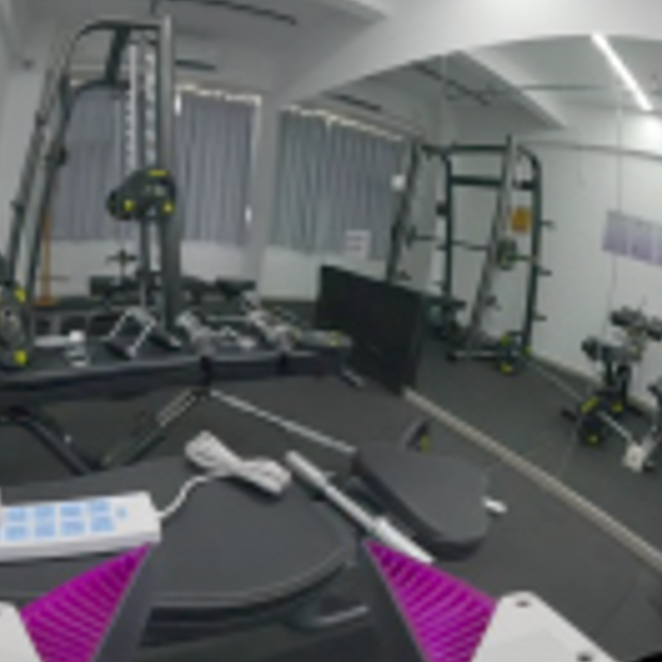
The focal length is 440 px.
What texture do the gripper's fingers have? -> ridged, with parallel lines
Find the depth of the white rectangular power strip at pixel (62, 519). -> 0.50 meters
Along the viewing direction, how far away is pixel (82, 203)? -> 3.95 meters
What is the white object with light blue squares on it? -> a power strip
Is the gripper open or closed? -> open
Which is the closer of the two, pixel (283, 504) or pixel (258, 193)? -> Pixel (283, 504)
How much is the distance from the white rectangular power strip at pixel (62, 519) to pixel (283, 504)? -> 0.37 meters
